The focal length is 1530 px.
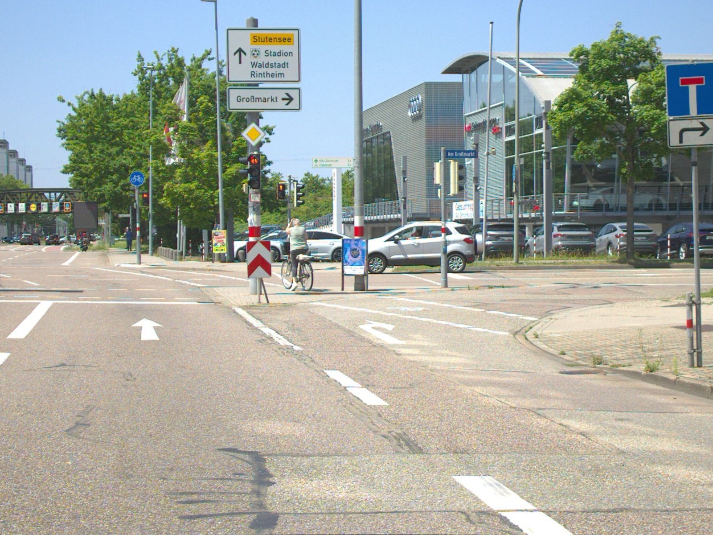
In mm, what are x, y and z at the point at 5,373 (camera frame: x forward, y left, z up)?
(16024, 3679, -1104)

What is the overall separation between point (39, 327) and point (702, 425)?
12785 millimetres

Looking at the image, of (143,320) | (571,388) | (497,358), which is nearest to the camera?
(571,388)

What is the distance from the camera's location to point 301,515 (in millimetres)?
8498

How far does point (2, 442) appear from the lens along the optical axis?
11.1 meters

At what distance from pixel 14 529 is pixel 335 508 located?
5.89 feet

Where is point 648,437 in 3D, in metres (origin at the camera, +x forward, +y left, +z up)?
(11.76, -2.25, -1.30)

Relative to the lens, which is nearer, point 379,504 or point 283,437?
point 379,504

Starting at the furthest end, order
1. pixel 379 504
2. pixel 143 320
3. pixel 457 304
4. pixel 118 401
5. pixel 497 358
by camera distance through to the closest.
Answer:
pixel 457 304, pixel 143 320, pixel 497 358, pixel 118 401, pixel 379 504

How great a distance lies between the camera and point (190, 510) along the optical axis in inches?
331

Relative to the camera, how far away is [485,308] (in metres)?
29.3

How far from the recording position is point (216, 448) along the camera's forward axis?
36.0 ft

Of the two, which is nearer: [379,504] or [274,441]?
[379,504]

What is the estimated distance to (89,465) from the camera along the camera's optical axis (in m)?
10.0

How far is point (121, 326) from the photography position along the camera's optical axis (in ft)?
77.8

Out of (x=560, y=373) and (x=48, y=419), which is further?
(x=560, y=373)

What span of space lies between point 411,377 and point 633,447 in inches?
201

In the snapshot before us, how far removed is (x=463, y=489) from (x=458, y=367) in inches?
331

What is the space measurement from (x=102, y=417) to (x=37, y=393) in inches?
75.5

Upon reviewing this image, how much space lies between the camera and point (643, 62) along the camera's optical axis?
52.9m

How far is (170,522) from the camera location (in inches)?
320

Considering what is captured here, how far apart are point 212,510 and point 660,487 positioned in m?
2.82

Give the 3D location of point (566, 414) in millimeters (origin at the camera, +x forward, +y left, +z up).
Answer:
(13319, -1828, -1271)
